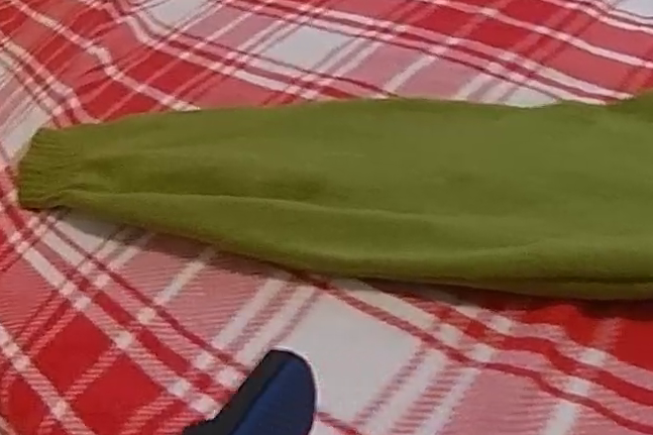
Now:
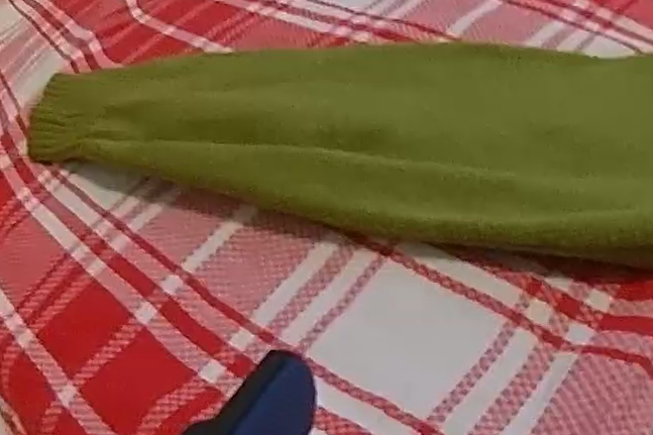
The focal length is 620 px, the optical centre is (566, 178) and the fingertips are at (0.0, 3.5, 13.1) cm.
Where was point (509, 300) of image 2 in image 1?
[424, 325]
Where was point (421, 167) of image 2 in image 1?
[353, 213]
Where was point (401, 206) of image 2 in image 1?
[335, 247]
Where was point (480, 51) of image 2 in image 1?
[413, 106]
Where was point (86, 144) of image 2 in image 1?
[69, 194]
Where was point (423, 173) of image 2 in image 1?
[354, 218]
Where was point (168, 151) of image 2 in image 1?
[140, 201]
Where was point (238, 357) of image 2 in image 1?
[201, 375]
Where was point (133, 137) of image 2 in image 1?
[110, 188]
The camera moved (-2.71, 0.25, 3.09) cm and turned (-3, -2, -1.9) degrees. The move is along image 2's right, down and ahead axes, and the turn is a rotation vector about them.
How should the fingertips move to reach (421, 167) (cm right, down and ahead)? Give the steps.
Match in image 1: (353, 213)
Lens distortion: too large to triangulate
Depth by eye ≈ 20.8 cm
Right of the camera = (x − centre x) × depth / focal length = (421 − 566) × 20.8 / 620 = -4.9 cm
Down from the camera = (y − centre y) × depth / focal length = (167 − 178) × 20.8 / 620 = -0.4 cm
Offset = (right, down, depth) − fingertips = (-4.9, -0.4, 20.8) − (0.0, 3.5, 13.1) = (-4.9, -3.9, 7.7) cm
Is that point where the fingertips would close? no
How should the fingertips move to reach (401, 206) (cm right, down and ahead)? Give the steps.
Match in image 1: (335, 247)
Lens distortion: too large to triangulate
Depth by eye ≈ 19.4 cm
Right of the camera = (x − centre x) × depth / focal length = (401 − 566) × 19.4 / 620 = -5.2 cm
Down from the camera = (y − centre y) × depth / focal length = (206 − 178) × 19.4 / 620 = 0.9 cm
Offset = (right, down, depth) − fingertips = (-5.2, 0.9, 19.4) − (0.0, 3.5, 13.1) = (-5.2, -2.6, 6.3) cm
Is that point where the fingertips would close? no
